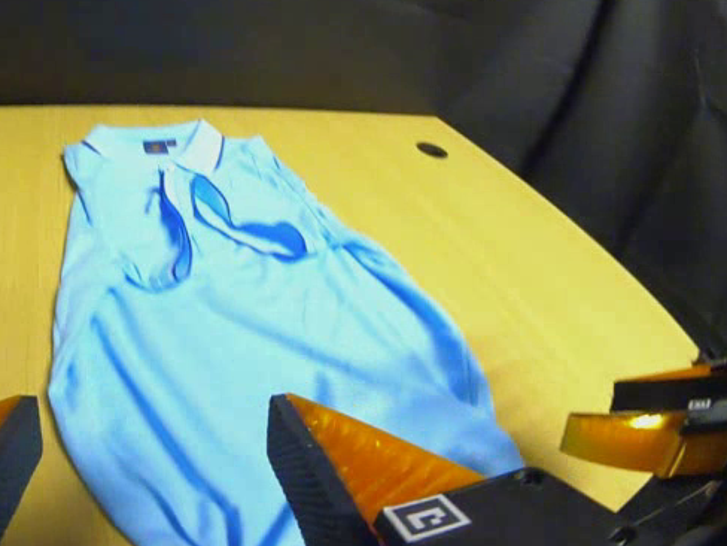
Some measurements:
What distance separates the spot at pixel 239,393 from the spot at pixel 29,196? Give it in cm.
28.5
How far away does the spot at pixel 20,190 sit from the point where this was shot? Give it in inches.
13.7
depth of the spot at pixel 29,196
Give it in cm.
34.9
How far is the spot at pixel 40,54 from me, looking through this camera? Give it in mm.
407
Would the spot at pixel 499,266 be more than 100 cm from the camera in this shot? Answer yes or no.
no
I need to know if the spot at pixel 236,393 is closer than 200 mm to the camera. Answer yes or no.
no
